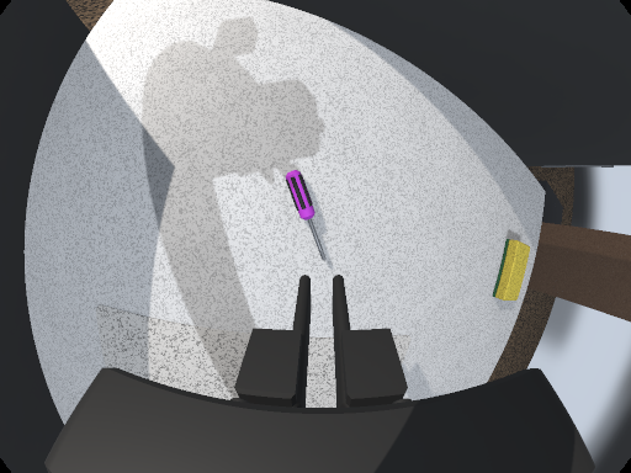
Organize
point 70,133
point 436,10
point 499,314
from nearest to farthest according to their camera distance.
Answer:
point 70,133 → point 436,10 → point 499,314

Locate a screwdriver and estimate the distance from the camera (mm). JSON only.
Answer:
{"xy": [303, 203], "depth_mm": 193}

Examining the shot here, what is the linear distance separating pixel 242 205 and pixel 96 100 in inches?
7.49

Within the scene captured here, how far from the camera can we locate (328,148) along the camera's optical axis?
20.7 centimetres

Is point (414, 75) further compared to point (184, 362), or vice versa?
point (414, 75)

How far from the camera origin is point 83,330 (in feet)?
0.504

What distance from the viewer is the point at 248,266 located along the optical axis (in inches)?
7.89

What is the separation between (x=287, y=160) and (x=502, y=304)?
1.437ft

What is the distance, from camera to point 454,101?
9.67 inches

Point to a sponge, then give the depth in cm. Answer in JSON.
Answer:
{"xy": [512, 270], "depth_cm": 29.0}

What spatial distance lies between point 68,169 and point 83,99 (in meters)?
0.072

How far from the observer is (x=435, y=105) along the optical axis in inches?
9.33

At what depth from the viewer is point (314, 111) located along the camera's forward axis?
0.199 m

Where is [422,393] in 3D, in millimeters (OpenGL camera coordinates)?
(171, -253, -301)

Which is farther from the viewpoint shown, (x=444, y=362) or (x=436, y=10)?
(x=444, y=362)

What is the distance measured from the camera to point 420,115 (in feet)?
0.761

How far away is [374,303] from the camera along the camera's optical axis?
0.798 feet

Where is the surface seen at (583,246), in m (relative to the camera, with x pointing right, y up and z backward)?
(1.328, -0.052, -0.645)

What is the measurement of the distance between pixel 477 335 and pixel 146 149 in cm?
51.6
